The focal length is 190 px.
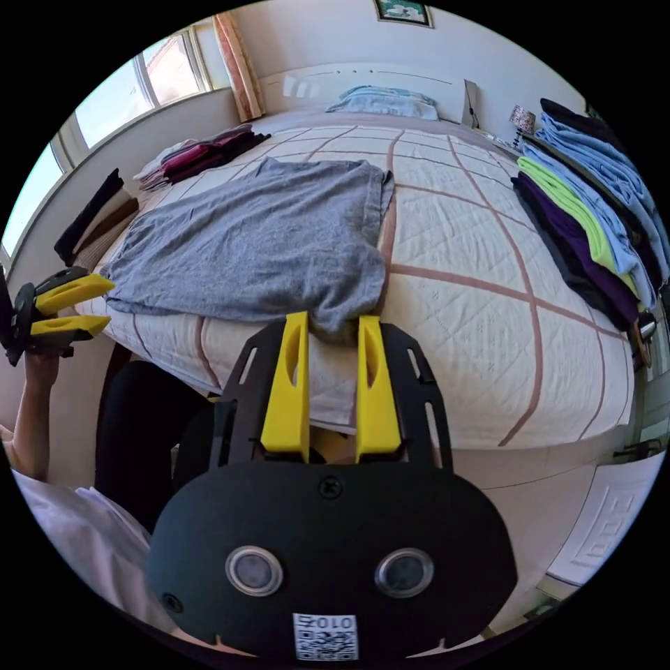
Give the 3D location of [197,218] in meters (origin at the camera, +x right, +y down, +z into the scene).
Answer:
(-0.210, -0.190, 0.216)

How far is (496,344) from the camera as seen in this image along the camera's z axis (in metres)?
0.147

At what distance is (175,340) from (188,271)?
0.087 m

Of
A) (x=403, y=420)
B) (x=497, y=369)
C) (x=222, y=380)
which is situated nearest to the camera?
(x=403, y=420)

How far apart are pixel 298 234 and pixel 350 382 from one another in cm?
16.0

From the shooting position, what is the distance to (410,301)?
0.546 ft

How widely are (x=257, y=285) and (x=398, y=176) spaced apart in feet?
1.014

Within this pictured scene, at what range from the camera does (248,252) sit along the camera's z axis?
187 millimetres

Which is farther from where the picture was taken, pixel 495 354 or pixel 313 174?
pixel 313 174

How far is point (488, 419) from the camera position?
14.9cm

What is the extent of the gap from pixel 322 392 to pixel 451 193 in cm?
36.3

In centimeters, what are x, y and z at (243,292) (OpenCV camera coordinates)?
(-9.0, -4.9, 17.2)

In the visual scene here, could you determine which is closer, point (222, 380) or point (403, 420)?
point (403, 420)

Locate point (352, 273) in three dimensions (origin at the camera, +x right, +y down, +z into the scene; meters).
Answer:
(0.014, -0.060, 0.160)

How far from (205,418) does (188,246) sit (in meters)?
0.232

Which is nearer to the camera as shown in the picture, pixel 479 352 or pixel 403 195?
pixel 479 352

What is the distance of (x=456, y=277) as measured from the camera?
6.71 inches

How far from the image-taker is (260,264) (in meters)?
0.178

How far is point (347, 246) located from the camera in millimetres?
167

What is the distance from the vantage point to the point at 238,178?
286 millimetres

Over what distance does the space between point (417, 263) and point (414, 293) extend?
38 mm

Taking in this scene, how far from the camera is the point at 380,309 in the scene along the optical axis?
165mm

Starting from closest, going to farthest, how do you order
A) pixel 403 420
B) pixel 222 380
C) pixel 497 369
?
1. pixel 403 420
2. pixel 497 369
3. pixel 222 380
